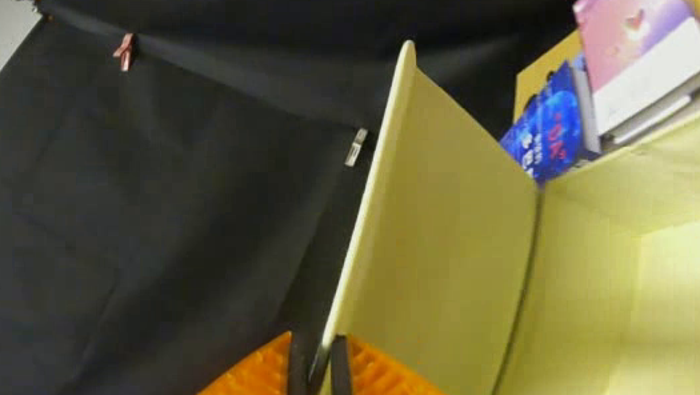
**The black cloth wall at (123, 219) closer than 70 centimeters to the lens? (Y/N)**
N

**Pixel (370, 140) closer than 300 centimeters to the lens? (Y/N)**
Y

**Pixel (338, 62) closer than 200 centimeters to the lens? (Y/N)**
Y

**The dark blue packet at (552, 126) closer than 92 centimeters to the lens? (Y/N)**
Y

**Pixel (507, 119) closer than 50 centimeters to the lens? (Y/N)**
N

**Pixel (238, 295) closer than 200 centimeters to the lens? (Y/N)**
Y

